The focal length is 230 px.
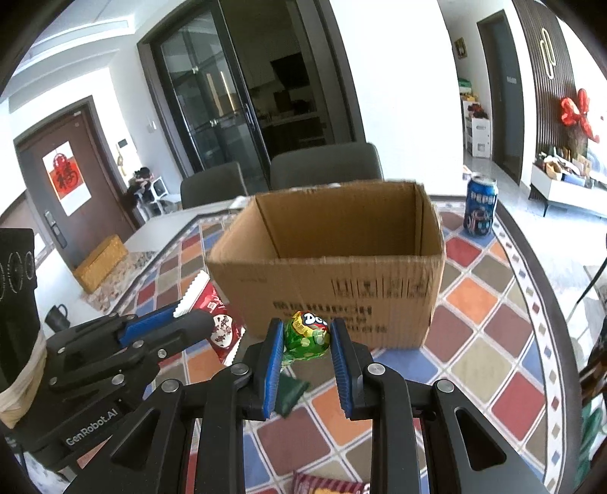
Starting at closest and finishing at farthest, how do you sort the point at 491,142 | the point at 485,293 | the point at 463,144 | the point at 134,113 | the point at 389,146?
the point at 485,293, the point at 389,146, the point at 134,113, the point at 491,142, the point at 463,144

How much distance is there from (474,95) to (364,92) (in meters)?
2.897

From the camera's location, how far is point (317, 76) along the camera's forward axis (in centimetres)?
119.6

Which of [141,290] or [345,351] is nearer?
[345,351]

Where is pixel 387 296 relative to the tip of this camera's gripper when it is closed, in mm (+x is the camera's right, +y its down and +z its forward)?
(68, -7, 62)

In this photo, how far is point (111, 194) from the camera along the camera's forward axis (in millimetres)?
1665

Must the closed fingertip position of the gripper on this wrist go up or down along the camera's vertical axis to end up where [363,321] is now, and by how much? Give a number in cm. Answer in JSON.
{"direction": "down", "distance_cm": 2.4}

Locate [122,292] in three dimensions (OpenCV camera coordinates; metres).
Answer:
(-0.558, 0.091, 0.542)

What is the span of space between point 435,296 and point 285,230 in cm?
24.3

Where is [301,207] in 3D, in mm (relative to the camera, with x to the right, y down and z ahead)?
(-7, -76, 323)

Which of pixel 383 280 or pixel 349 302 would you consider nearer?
pixel 383 280

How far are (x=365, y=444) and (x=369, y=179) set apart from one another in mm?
665

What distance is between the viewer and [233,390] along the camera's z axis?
0.063 m

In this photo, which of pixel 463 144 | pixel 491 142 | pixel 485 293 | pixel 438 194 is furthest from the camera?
pixel 463 144

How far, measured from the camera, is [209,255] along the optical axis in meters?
0.237

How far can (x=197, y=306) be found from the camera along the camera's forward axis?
5.01 inches

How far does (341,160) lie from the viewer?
0.675 meters

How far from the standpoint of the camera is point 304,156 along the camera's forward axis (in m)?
0.708

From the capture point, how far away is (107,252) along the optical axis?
67.3 cm

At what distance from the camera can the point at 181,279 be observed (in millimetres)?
498

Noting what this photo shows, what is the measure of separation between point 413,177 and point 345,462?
1458 millimetres

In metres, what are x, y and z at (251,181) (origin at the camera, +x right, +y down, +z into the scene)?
(-0.447, -0.653, 1.782)

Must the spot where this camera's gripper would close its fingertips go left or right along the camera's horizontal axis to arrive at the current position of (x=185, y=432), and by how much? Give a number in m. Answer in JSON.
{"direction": "left", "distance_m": 0.040}

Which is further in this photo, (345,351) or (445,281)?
(445,281)

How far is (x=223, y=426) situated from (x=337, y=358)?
0.054 m

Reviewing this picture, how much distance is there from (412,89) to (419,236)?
46.62 inches

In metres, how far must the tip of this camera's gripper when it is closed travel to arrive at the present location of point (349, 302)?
0.089
